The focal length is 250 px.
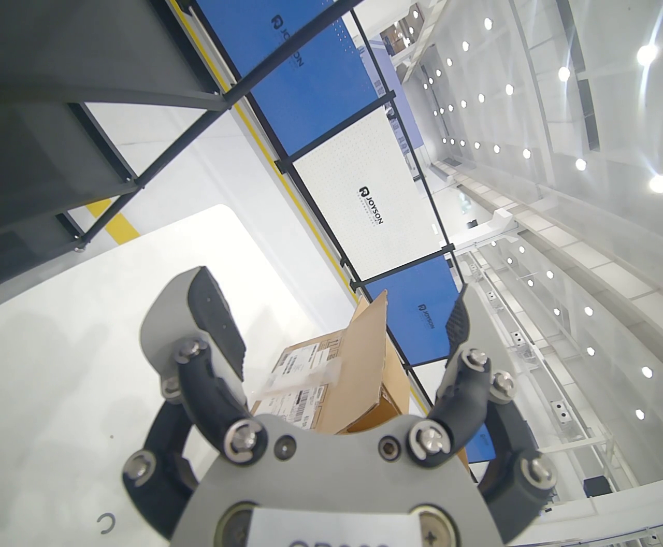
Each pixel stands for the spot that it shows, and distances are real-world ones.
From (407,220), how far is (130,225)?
88.12 inches

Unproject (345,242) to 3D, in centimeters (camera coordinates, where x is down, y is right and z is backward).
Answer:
(-35.0, 9.6, -277.7)

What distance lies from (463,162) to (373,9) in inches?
159.46

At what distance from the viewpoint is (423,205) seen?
2.428 meters

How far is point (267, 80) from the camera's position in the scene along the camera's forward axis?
6.752 ft

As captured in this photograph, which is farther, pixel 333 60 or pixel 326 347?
pixel 333 60

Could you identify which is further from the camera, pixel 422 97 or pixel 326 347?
pixel 422 97

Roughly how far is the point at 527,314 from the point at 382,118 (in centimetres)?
582.2

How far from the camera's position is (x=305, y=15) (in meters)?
1.781

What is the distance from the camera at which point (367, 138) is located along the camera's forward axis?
7.134ft

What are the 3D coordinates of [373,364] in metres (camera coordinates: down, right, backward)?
(0.115, 0.047, -0.313)

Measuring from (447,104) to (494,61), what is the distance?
1.377 meters

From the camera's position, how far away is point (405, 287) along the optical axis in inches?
116.60

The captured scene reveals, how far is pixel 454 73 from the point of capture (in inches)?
203.57

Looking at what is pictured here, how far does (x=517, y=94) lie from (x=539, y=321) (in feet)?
15.577

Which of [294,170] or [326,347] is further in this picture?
[294,170]

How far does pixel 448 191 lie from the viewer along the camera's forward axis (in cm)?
562.3

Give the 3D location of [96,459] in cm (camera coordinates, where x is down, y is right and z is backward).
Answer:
(19.2, -25.0, -23.2)

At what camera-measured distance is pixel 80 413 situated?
0.235m

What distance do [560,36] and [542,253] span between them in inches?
141.00

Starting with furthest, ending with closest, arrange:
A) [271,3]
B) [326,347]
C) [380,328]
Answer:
[271,3]
[326,347]
[380,328]

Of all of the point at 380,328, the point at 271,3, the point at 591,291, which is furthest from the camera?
the point at 591,291

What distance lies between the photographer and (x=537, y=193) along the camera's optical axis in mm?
4791
